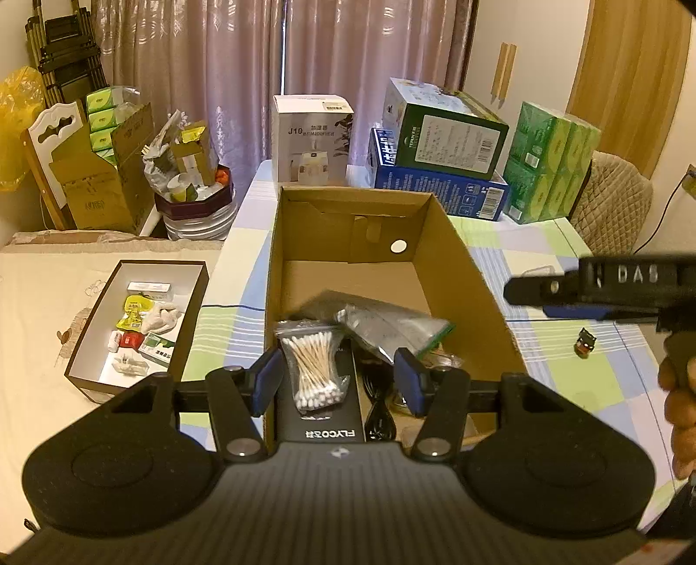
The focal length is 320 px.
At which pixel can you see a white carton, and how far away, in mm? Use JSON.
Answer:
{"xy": [311, 139], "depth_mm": 535}

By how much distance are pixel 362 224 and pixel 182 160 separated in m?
0.815

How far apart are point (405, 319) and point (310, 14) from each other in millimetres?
1434

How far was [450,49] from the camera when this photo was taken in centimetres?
114.7

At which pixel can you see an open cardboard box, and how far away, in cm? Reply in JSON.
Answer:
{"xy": [460, 278], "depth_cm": 35.5}

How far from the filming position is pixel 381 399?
0.309 meters

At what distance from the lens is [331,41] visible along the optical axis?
1.175 meters

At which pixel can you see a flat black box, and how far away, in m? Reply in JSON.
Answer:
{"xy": [326, 417], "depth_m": 0.274}

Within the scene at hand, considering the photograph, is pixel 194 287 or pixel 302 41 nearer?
pixel 194 287

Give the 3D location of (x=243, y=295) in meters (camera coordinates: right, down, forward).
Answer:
(-0.133, 0.028, 0.437)

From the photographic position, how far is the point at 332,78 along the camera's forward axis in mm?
1305

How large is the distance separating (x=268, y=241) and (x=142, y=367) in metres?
0.402

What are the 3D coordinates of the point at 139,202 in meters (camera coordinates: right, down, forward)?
(-0.719, -0.262, 0.988)

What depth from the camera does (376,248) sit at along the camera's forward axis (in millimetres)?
485

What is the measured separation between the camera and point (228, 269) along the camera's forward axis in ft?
1.540

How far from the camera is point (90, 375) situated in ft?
1.689

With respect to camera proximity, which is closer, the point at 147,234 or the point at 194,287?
the point at 194,287

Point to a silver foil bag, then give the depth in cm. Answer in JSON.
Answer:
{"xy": [386, 324], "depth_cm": 31.2}

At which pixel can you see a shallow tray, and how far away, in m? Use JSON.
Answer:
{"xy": [87, 347], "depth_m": 0.525}

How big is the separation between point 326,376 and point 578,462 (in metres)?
0.257

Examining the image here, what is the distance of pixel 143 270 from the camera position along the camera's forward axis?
0.709 meters

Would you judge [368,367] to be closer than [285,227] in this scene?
Yes
